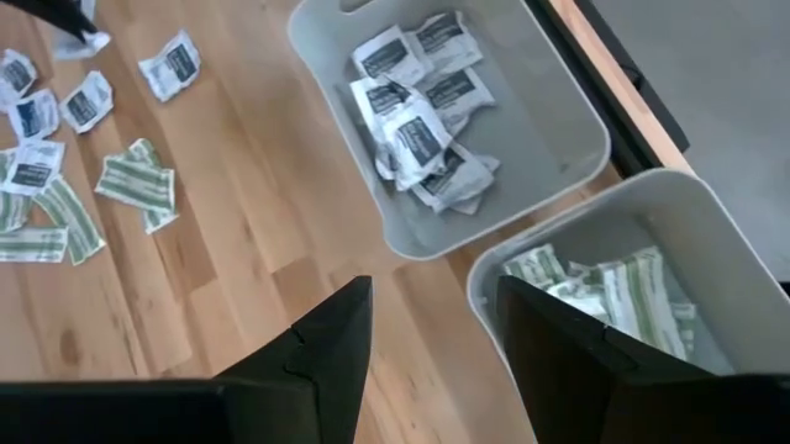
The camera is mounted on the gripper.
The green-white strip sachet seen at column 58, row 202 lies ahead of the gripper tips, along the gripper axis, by 10.2 in.
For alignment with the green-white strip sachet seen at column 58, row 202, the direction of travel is left.
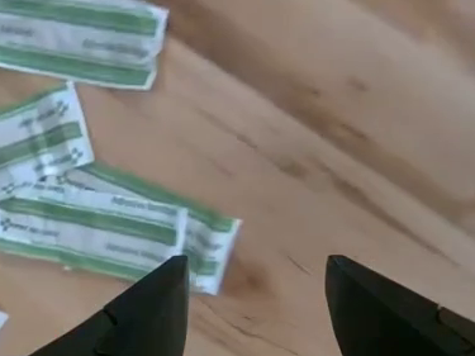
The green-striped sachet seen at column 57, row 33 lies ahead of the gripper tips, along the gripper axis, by 3.2 in.
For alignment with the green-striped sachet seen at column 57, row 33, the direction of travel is left.
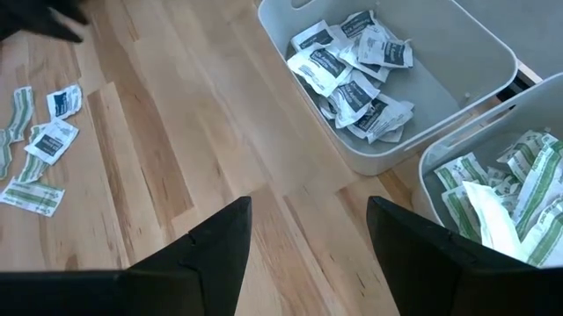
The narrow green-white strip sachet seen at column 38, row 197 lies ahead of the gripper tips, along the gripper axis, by 8.5 in.
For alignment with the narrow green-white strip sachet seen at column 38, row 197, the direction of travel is left.
